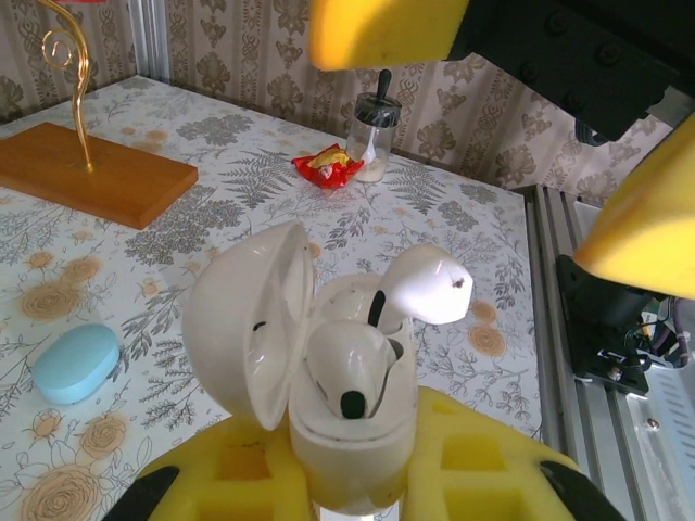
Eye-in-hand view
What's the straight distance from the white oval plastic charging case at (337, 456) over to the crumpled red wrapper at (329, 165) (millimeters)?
about 523 mm

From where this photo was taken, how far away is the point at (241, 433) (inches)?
about 3 in

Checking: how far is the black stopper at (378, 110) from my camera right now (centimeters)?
about 55 cm

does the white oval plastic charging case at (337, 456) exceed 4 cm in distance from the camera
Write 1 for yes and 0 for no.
1

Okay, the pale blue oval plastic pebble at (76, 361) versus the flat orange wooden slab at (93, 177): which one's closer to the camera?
the pale blue oval plastic pebble

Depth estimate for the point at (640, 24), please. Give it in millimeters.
about 103 mm

